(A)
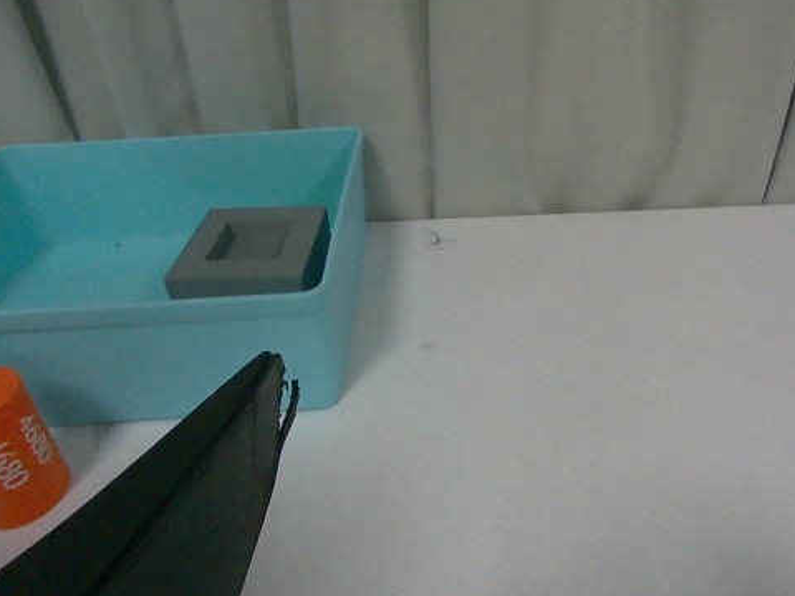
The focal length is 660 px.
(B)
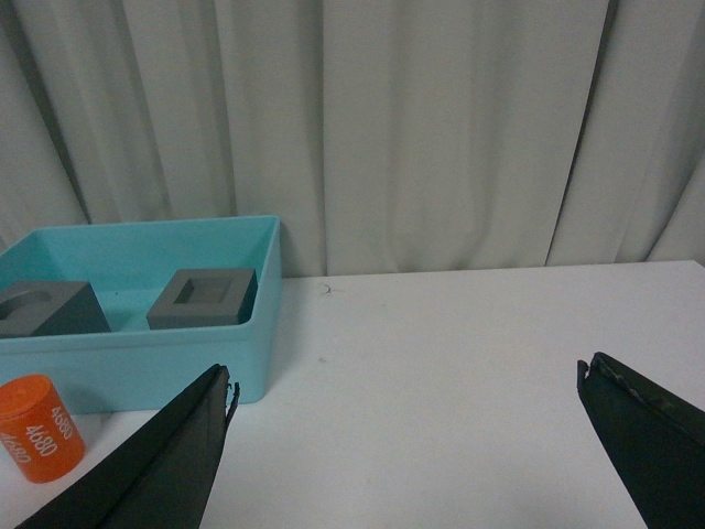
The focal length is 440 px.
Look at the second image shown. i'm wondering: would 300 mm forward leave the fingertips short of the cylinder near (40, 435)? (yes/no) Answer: no
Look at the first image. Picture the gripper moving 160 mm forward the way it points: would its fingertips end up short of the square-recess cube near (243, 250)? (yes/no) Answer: yes
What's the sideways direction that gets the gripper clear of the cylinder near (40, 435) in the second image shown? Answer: right
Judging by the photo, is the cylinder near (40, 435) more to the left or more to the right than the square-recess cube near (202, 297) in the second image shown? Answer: left
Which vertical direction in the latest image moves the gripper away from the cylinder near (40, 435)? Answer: up
